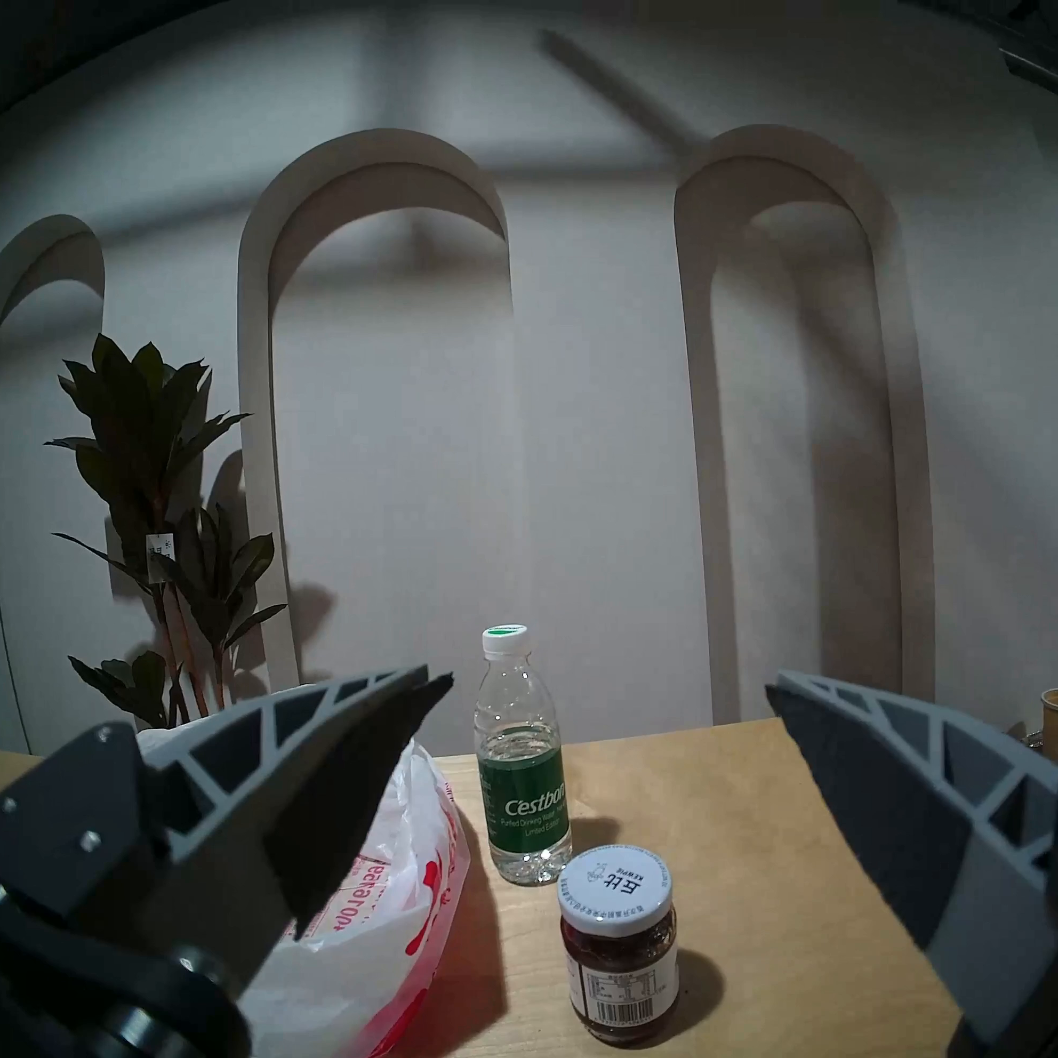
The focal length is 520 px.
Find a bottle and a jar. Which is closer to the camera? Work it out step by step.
Bottle: pixel (514, 711), depth ≈ 35.3 cm
Jar: pixel (619, 923), depth ≈ 21.2 cm
Compare the depths: 21.2 < 35.3
Answer: jar
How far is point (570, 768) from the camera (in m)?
0.518
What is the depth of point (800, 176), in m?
1.731
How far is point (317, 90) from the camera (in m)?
1.348
